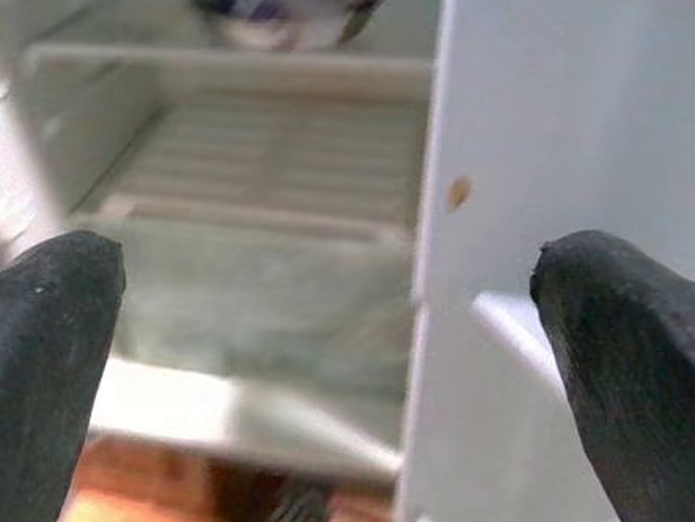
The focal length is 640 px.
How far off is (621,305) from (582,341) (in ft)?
0.04

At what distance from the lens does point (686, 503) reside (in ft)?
0.23

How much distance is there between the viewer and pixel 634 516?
0.272 ft

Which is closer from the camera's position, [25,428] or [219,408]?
[25,428]

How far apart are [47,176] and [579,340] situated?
517mm

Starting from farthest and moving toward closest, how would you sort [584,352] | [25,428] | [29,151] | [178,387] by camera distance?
[178,387]
[29,151]
[584,352]
[25,428]

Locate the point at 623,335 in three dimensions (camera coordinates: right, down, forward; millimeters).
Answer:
(33, 9, 80)

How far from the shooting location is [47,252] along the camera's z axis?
3.21 inches

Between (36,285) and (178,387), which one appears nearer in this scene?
(36,285)

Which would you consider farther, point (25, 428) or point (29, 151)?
point (29, 151)

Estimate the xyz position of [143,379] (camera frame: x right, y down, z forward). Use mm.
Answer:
(-226, 131, 690)

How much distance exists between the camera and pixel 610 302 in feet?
0.27

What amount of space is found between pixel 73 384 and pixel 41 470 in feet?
0.04

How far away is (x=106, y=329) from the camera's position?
0.293 ft

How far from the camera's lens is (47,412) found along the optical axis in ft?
0.23

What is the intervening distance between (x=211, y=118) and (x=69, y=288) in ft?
2.20

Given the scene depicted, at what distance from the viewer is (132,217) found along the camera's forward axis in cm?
58.4

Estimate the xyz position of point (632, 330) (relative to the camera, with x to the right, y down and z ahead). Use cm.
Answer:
(3.3, 0.8, 7.8)

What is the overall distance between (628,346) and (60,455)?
6.9 cm

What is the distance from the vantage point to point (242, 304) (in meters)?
0.66

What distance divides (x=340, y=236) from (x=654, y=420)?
505mm

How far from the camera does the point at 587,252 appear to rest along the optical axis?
9.2 centimetres

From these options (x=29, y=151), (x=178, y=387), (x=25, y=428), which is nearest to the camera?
(x=25, y=428)
